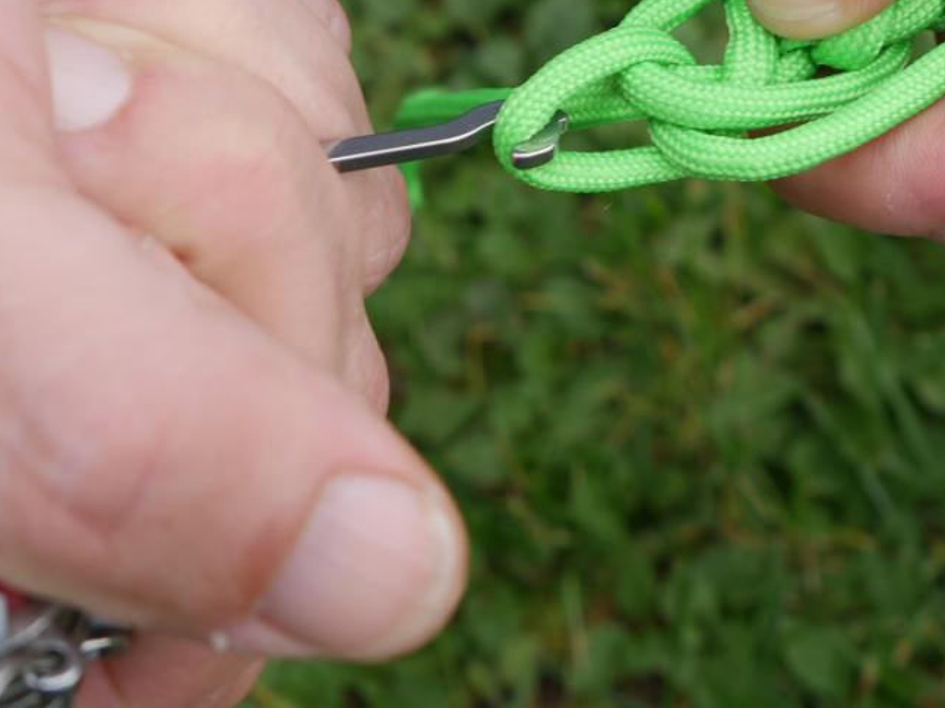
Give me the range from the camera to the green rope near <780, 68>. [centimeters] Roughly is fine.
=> Roughly 23 cm
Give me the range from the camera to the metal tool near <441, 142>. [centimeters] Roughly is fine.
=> Roughly 22 cm
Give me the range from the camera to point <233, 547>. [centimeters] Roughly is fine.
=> Roughly 17 cm
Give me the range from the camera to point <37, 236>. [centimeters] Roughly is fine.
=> Roughly 17 cm
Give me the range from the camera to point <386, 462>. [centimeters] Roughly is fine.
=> Roughly 17 cm
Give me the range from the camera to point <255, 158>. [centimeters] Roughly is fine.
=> Roughly 19 cm
